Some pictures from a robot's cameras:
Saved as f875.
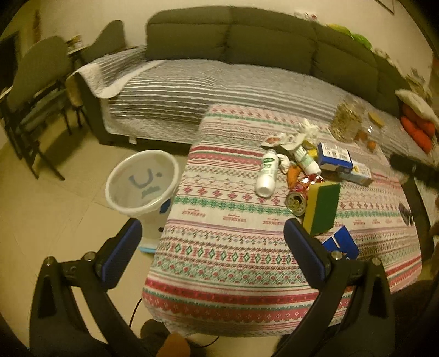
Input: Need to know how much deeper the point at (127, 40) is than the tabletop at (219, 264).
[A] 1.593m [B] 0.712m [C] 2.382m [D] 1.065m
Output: B
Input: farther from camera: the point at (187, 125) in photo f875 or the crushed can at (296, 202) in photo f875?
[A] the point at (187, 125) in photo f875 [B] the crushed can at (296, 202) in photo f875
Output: A
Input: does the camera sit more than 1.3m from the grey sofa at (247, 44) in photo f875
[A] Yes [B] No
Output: B
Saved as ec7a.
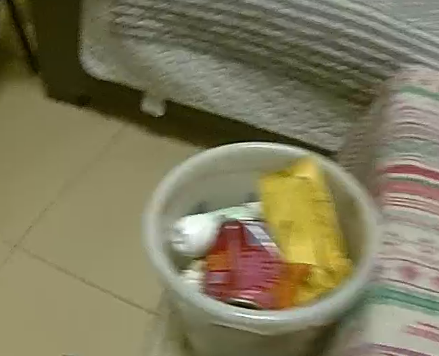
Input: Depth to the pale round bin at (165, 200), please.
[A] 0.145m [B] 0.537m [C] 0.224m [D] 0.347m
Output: D
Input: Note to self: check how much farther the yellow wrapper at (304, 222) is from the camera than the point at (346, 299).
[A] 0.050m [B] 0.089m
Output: B
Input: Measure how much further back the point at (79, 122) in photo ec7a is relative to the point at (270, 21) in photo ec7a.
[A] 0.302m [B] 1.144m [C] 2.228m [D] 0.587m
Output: A
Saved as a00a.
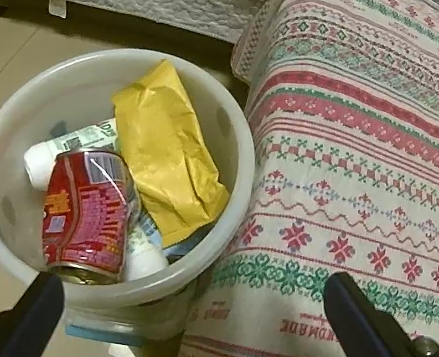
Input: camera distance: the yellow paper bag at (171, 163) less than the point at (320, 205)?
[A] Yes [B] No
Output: B
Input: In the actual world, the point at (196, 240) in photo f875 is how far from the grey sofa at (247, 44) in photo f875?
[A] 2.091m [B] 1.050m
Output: B
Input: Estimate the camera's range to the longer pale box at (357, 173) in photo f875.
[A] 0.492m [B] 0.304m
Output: B
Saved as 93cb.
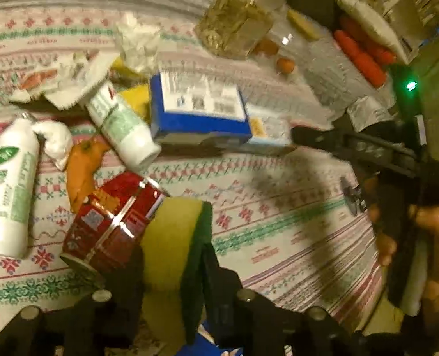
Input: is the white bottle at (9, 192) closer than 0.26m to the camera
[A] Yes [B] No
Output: A
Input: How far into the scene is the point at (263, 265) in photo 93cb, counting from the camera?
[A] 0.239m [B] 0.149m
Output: A
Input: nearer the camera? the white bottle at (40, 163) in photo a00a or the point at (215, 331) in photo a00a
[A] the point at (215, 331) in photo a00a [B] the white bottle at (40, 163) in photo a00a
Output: A
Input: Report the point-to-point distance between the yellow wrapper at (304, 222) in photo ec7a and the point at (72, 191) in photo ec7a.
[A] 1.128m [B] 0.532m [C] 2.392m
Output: B
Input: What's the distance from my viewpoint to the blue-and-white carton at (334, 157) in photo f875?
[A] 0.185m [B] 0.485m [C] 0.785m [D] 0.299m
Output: D
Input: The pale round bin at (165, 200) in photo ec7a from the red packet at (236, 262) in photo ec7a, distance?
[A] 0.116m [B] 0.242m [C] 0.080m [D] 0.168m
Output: C
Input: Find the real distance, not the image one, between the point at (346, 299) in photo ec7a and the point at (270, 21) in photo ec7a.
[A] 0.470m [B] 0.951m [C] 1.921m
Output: A
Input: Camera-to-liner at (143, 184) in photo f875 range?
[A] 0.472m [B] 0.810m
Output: A
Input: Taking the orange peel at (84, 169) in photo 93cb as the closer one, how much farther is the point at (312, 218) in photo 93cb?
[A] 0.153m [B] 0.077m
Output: A
